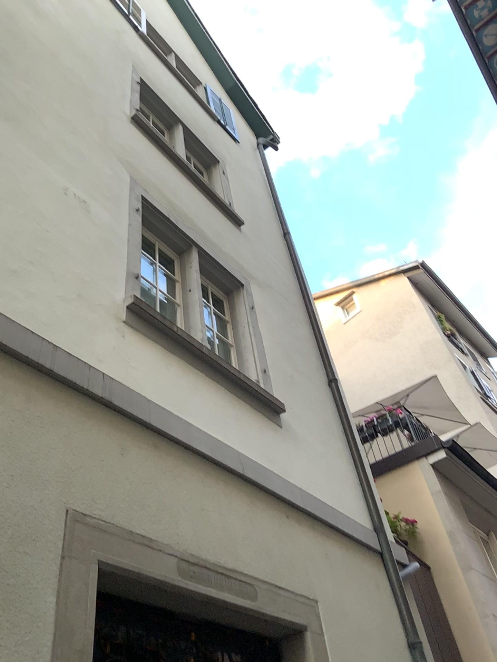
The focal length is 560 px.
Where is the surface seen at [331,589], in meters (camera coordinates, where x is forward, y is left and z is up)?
(3.87, -0.57, -1.82)

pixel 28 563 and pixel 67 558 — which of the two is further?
pixel 67 558

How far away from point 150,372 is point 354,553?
91.0 inches

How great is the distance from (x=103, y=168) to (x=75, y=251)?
1249mm

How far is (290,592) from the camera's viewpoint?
3439 mm

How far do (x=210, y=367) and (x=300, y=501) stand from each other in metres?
1.19

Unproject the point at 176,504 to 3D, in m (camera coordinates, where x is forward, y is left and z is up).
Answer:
(3.01, 0.40, -0.95)

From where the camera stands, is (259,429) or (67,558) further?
(259,429)

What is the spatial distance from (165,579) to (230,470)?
1.01 m

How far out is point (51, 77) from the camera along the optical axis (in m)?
4.60

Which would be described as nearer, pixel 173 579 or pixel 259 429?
pixel 173 579

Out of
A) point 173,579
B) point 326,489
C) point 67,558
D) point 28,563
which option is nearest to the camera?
point 28,563

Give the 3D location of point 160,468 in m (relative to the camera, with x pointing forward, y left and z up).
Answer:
(3.06, 0.49, -0.77)

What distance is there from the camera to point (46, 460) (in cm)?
246

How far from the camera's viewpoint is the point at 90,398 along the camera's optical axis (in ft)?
9.48

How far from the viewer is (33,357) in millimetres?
2668

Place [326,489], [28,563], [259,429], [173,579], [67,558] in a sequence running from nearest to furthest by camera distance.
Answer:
[28,563] → [67,558] → [173,579] → [259,429] → [326,489]

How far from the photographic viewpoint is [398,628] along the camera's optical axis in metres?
4.42

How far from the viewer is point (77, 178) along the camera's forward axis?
408 cm

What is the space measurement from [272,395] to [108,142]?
2634 millimetres

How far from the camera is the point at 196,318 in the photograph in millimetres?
4891

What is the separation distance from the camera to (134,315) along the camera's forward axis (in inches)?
145

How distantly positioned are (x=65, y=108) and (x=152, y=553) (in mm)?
3544
